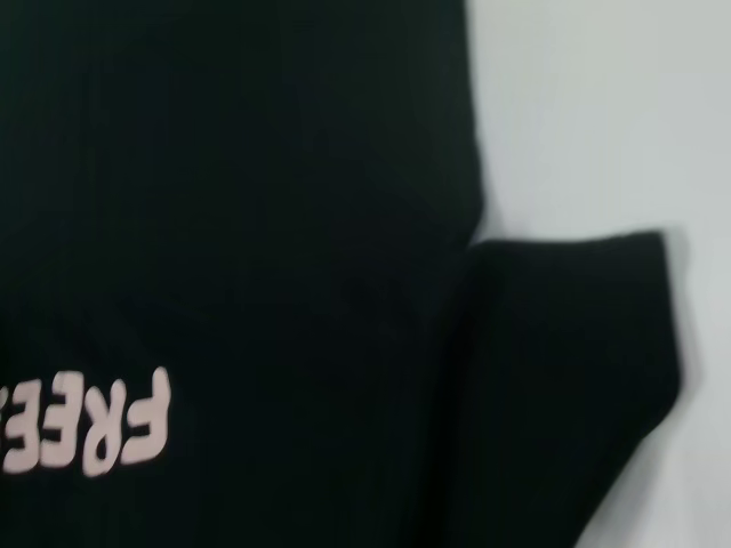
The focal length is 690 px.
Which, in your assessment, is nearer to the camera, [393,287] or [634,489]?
[634,489]

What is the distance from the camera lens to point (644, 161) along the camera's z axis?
0.250 meters

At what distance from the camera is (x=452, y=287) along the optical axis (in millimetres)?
280

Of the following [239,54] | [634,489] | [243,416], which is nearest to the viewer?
[634,489]

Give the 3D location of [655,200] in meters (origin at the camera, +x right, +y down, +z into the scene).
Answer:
(0.099, -0.026, 0.245)

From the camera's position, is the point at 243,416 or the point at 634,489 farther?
the point at 243,416

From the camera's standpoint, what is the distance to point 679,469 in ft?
0.724

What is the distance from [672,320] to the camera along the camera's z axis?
9.14 inches

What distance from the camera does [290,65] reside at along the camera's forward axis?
1.213ft

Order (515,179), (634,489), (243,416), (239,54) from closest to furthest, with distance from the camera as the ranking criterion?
1. (634,489)
2. (515,179)
3. (243,416)
4. (239,54)

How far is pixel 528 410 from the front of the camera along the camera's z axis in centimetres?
25.1

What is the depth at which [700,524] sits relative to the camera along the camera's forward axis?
0.214m

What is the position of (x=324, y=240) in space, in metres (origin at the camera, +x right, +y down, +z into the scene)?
(-0.023, -0.017, 0.327)

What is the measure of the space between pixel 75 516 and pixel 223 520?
0.361ft

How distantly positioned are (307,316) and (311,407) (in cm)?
4.2

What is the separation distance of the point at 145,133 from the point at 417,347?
9.72 inches

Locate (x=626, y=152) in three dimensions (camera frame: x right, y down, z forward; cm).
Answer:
(9.3, -4.5, 25.5)

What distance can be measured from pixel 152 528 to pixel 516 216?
0.763 feet

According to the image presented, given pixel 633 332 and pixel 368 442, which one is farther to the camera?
pixel 368 442

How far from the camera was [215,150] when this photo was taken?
389 mm

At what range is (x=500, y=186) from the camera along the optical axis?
28.1 centimetres

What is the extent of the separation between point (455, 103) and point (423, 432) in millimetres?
142

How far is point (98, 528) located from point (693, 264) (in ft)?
1.029
